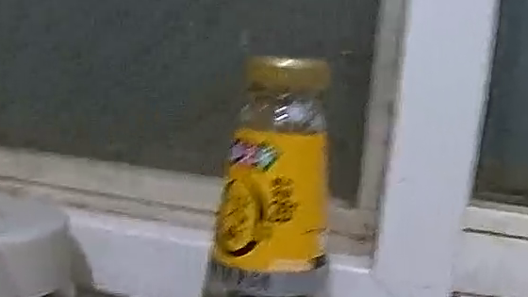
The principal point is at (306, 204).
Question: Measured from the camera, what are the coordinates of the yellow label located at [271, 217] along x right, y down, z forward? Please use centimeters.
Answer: (-1.3, 0.5, 21.3)

